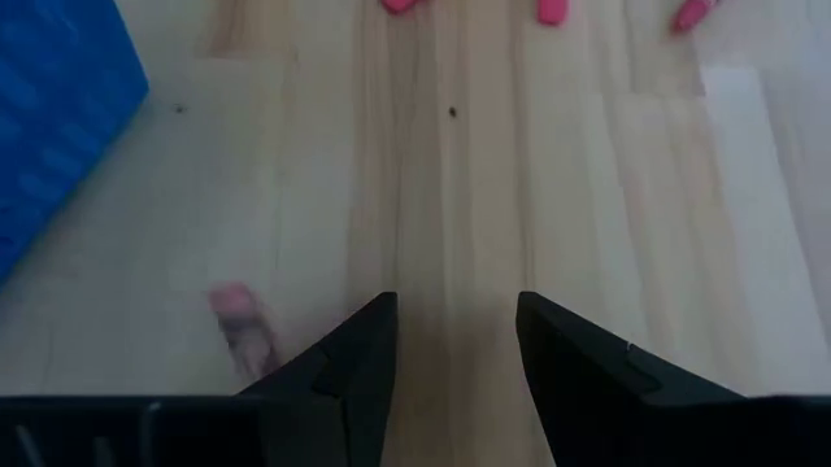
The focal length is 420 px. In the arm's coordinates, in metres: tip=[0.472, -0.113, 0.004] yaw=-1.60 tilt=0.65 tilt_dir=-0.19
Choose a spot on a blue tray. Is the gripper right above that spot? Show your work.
Blue tray: pixel (73, 82)
Spot straight below the gripper: (456, 310)
Offset right in the picture ~ -0.087 m
Offset up in the picture ~ 0.042 m
Picture right, in the arm's axes = (cos(yaw), sin(yaw)) = (cos(-1.60), sin(-1.60)) = (-0.029, -1.000)
Picture up, in the arm's axes = (-sin(yaw), cos(yaw)) = (1.000, -0.029)
Move = offset right * picture right + offset up * picture up = -0.087 * (-0.029, -1.000) + 0.042 * (1.000, -0.029) = (0.045, 0.086) m
Target = tip + move = (0.472, -0.113) + (0.045, 0.086) = (0.517, -0.027) m
Length of the move = sqrt(0.045**2 + 0.086**2) = 0.097 m
Lined up (within 0.02 m)? 0.097 >= 0.02, so no
